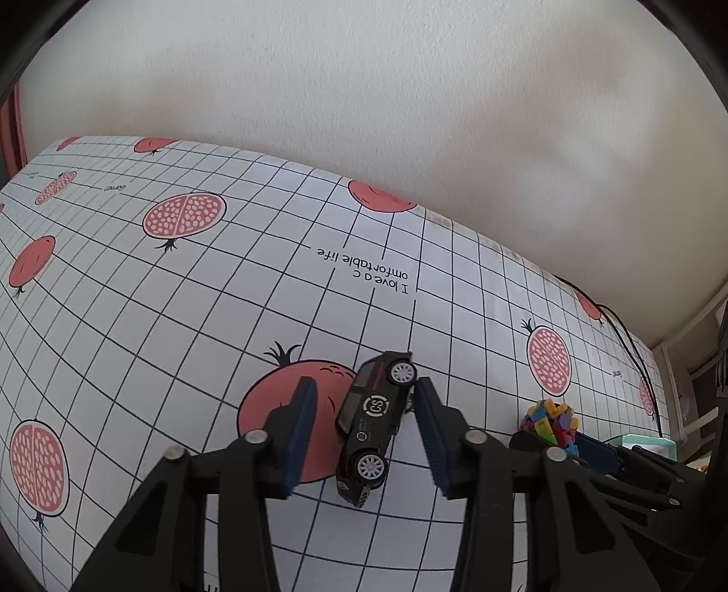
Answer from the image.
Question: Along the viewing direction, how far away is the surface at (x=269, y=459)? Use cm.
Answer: 6.9 cm

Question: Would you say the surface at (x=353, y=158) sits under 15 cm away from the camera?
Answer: no

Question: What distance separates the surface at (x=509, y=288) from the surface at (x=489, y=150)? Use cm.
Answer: 16.2 cm

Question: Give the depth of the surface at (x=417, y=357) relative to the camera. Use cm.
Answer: 16.5 cm

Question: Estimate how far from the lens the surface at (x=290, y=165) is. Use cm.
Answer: 24.3 cm

